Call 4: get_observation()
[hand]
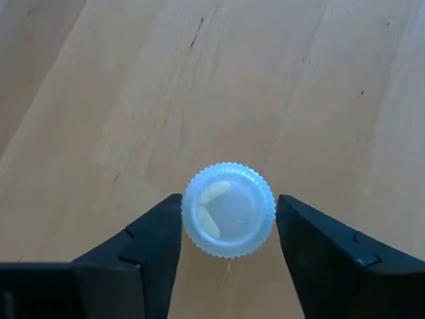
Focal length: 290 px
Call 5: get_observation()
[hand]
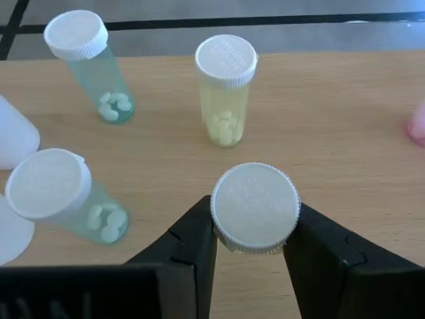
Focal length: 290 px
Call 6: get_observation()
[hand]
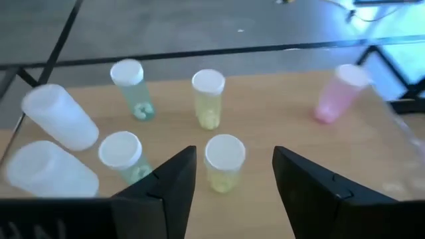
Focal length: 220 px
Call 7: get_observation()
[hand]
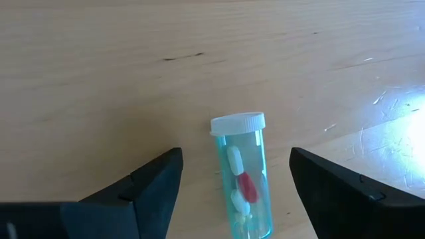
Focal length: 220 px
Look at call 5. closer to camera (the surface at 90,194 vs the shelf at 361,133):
the surface at 90,194
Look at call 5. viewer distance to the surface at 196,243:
7 centimetres
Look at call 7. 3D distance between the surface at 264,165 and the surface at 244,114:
3 centimetres
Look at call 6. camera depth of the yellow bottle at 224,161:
14 centimetres
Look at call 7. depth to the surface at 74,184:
9 centimetres
